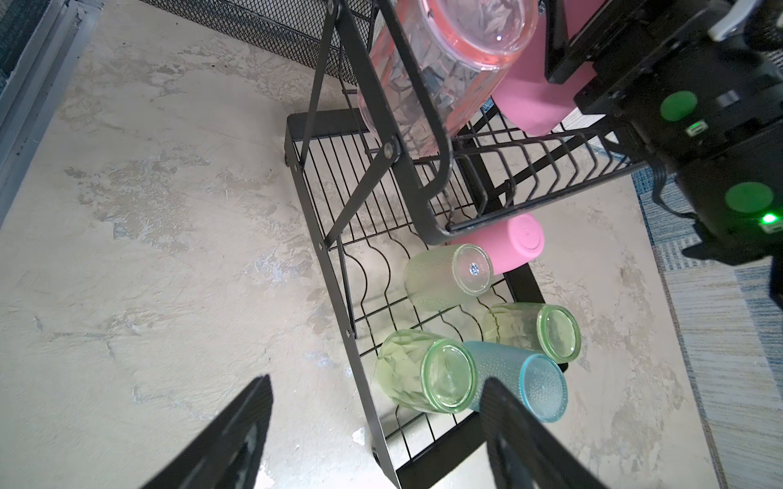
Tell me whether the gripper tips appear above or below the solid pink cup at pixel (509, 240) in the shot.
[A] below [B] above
[A]
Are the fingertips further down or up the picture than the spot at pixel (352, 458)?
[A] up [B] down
[A]
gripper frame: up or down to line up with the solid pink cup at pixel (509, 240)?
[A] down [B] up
[A]
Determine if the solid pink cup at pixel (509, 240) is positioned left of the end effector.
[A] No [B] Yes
[A]
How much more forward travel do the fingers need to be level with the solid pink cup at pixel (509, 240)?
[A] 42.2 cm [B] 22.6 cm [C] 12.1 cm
[B]
